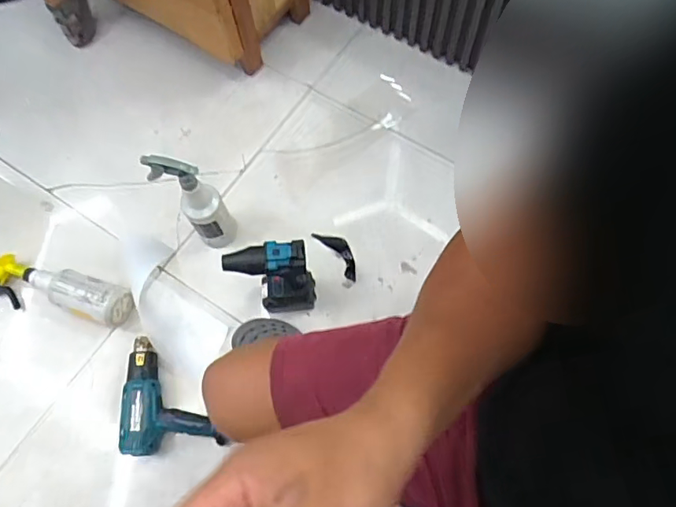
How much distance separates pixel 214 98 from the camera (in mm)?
1426

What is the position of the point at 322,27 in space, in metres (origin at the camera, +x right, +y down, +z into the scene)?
(-0.041, -0.594, 1.344)

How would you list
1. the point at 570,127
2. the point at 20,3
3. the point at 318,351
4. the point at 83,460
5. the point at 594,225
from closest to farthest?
the point at 570,127
the point at 594,225
the point at 318,351
the point at 83,460
the point at 20,3

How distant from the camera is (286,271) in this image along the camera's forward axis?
2.945 ft

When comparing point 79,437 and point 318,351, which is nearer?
point 318,351

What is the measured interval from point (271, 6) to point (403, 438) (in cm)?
119.4

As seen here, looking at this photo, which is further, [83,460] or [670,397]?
[83,460]

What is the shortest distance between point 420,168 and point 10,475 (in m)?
1.077

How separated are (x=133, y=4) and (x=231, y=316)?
866mm

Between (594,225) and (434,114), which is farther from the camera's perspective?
(434,114)

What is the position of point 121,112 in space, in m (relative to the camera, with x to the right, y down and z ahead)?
(-0.604, -0.394, 1.424)

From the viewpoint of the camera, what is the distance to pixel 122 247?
1168 mm

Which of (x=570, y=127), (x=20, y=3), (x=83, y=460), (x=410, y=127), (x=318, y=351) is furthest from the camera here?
(x=20, y=3)

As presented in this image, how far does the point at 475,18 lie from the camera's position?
1.144 m

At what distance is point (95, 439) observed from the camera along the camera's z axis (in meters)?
1.019

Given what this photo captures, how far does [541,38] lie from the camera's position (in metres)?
0.318

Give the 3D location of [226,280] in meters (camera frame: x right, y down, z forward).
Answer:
(-0.243, 0.059, 1.111)

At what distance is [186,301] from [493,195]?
855 millimetres

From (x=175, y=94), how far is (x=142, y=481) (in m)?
0.978

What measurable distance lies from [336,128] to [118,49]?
2.083ft

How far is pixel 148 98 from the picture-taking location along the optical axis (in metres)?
1.416

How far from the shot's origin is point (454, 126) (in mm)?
1277

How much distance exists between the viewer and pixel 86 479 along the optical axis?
992mm
